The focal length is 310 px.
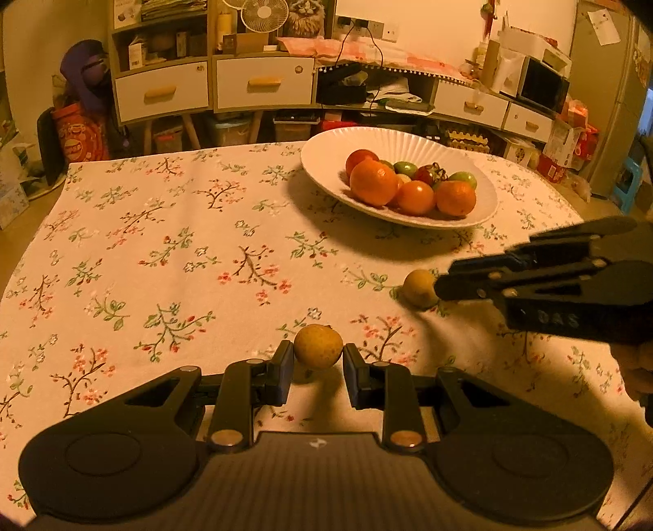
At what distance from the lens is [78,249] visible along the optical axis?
19.2 centimetres

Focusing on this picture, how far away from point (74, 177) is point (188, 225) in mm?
202

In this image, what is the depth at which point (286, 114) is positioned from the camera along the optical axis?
3.065 ft

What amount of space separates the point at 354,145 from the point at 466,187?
0.448 ft

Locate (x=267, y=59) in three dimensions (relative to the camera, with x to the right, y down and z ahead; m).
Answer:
(-0.152, -0.676, 0.745)

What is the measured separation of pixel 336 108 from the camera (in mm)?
917

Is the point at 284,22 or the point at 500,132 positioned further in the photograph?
the point at 500,132

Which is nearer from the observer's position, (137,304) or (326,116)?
(137,304)

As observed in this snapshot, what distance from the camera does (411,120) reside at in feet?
3.363

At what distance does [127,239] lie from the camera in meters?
0.199

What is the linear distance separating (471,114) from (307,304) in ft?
4.110

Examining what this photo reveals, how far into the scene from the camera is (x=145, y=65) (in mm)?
669

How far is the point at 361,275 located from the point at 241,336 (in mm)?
86

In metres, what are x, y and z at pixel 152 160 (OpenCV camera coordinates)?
(-0.185, -0.133, 0.286)

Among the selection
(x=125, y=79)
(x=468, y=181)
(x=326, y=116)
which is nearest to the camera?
(x=468, y=181)

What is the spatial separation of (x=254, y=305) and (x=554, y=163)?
68.02 inches

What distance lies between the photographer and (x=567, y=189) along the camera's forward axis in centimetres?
118.1

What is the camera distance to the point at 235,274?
188 mm

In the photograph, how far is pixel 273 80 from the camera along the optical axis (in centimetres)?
80.3

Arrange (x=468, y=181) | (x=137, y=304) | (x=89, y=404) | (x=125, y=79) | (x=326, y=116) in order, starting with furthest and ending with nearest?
(x=326, y=116) → (x=125, y=79) → (x=468, y=181) → (x=137, y=304) → (x=89, y=404)

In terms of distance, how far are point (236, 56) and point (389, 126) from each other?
0.609 meters

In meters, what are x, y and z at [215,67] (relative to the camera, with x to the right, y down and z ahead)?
(-0.311, -0.647, 0.725)

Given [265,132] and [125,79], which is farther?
[265,132]
